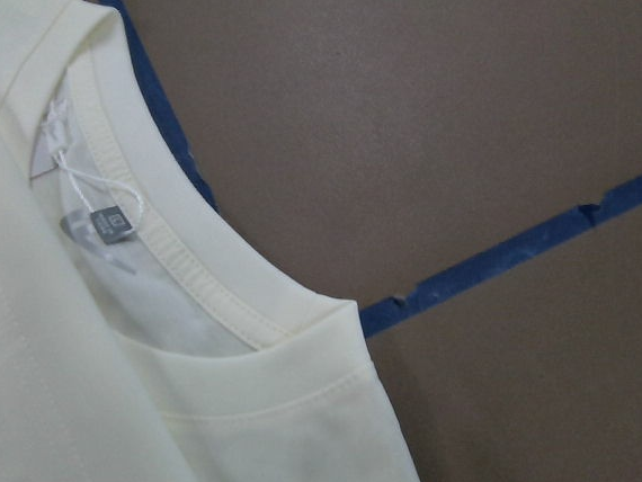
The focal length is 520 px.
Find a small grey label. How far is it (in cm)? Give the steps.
Position in the image: (112, 225)
Opposite edges: (97, 231), (124, 215)
Apparent span = √((124 − 97)² + (231 − 215)²) = 31 px
True span ≈ 1.2 cm
Depth = focal length × true span / apparent span = 520 × 1.2 / 31 = 20.1 cm
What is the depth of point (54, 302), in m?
0.195
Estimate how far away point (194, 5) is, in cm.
23.7
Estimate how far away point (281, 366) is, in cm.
18.2
